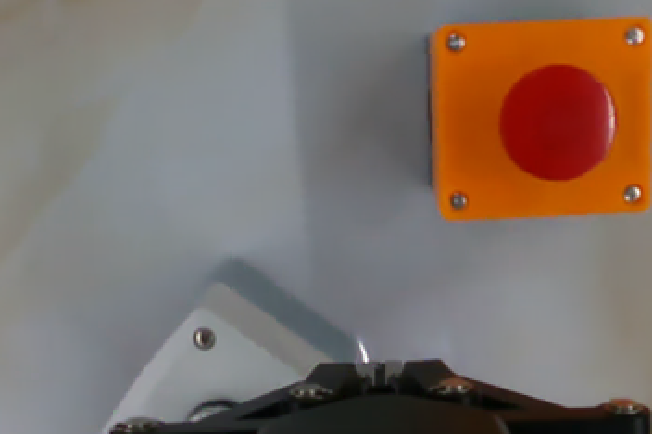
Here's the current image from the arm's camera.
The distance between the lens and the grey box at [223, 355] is 305 millimetres.
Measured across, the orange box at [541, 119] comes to 79 millimetres.
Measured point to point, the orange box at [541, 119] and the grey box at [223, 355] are 142 millimetres apart.
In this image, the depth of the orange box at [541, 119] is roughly 285 millimetres.
